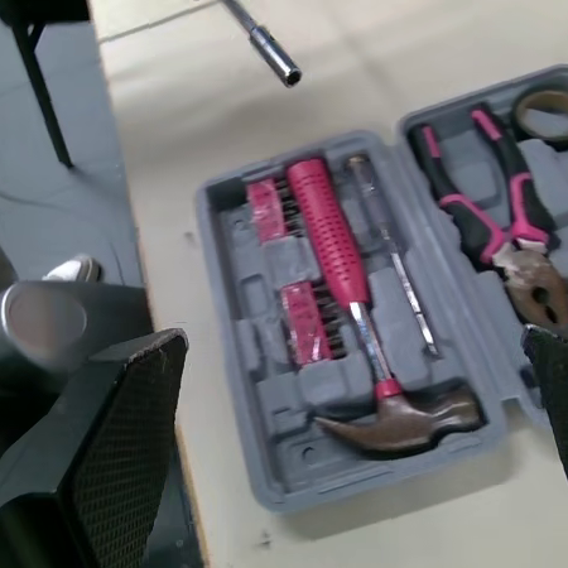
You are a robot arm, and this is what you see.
Q1. Which of the hammer seen at 404,428 and the pink perforated handle seen at 308,179 is at the greater distance from the camera? Reply in plain English.
A1. That's the pink perforated handle.

Q2. the pink perforated handle seen at 308,179 how wide
(in millimetres) Reply in plain English.
A2. Probably around 23 mm.

